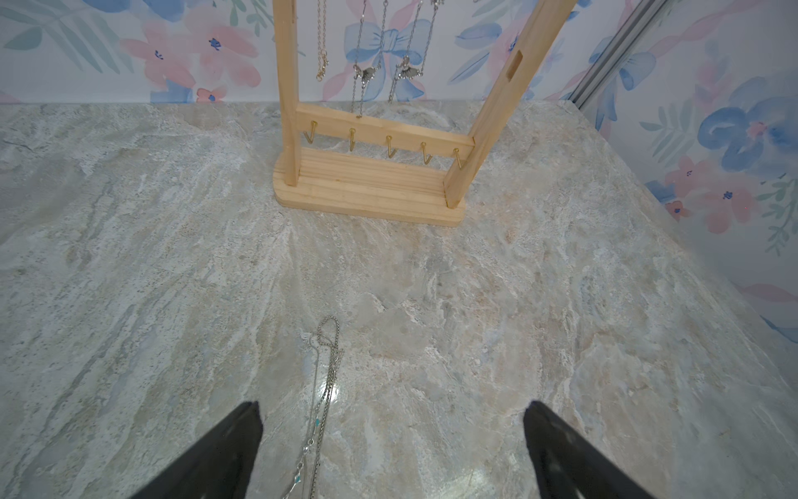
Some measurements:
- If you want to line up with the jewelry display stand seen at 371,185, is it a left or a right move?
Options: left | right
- left
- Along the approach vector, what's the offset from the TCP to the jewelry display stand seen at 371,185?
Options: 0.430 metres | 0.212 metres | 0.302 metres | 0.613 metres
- 0.302 metres
